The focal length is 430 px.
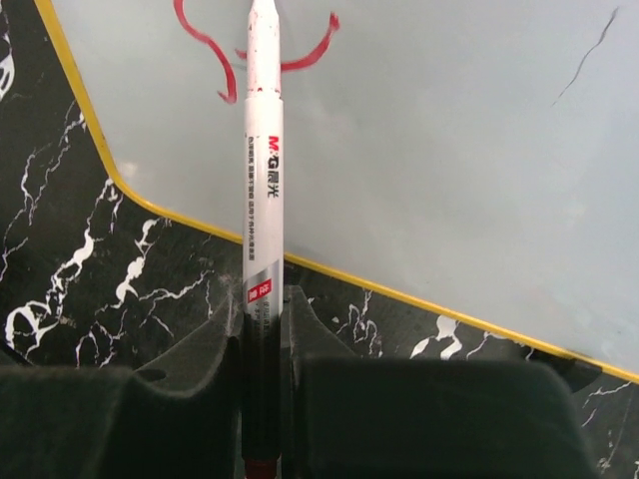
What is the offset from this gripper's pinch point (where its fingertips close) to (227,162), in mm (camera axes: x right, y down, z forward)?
(-19, -50, 23)

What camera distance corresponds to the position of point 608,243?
0.148 metres

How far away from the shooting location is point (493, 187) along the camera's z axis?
142 mm

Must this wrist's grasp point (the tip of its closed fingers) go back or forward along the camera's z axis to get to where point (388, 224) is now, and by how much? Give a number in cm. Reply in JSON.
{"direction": "forward", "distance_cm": 2.5}

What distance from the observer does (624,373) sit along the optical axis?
212 millimetres

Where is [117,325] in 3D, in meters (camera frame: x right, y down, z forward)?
(-0.122, 0.052, 0.251)

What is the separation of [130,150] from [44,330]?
0.481 feet

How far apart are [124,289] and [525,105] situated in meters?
0.226

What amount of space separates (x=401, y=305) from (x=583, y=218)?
0.116 metres

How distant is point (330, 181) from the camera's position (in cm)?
16.2

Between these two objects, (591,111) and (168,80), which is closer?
(591,111)

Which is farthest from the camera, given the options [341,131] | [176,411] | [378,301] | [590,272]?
[378,301]

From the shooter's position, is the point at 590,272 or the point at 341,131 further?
the point at 590,272

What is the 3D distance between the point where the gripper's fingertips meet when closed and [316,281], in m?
0.097

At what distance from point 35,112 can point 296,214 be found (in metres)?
0.183

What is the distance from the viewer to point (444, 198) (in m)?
0.152

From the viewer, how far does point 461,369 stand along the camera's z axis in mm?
35

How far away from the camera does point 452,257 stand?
18.0 centimetres

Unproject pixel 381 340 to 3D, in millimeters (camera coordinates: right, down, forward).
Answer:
(34, 57, 244)

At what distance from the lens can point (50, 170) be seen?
24.8 cm

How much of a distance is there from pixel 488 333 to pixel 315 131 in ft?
0.525

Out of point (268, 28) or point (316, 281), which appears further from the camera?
point (316, 281)

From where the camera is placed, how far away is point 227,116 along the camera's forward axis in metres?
0.150

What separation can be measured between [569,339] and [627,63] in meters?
0.141

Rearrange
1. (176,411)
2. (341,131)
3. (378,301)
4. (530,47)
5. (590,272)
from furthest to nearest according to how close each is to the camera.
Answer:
(378,301), (590,272), (341,131), (530,47), (176,411)

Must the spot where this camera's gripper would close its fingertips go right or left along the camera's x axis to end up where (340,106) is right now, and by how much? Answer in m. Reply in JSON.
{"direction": "right", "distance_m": 0.024}

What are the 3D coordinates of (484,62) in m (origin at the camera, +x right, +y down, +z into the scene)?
(0.041, -0.044, 0.110)
